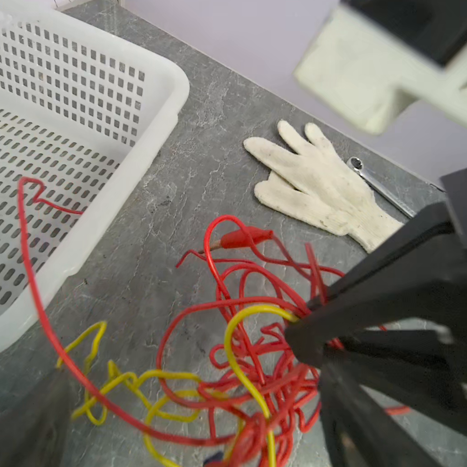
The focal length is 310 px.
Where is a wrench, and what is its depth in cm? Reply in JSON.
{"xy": [387, 195], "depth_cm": 37.8}
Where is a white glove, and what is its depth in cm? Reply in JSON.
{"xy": [314, 185], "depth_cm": 35.6}
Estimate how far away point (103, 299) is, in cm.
26.1
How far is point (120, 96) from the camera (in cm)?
31.2
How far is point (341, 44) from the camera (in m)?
0.08
